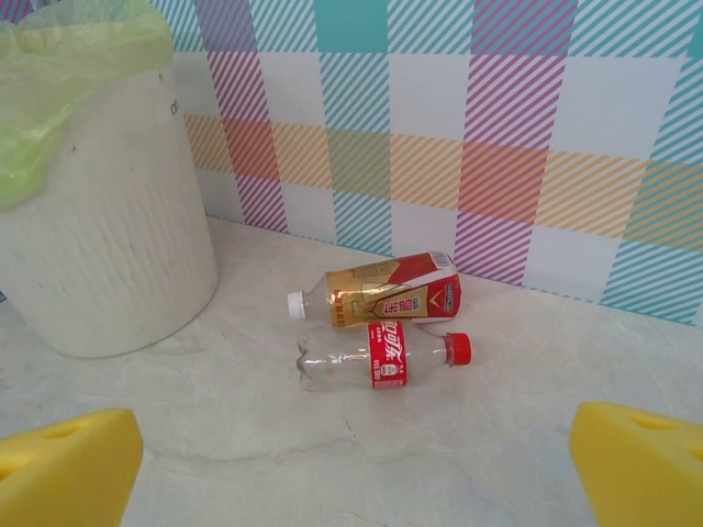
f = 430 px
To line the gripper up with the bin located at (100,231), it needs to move 23 cm left.
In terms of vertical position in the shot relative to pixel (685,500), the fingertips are further up.
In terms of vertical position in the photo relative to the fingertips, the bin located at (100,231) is further up.
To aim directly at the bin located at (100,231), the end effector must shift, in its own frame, down.
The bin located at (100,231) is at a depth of 39 cm.
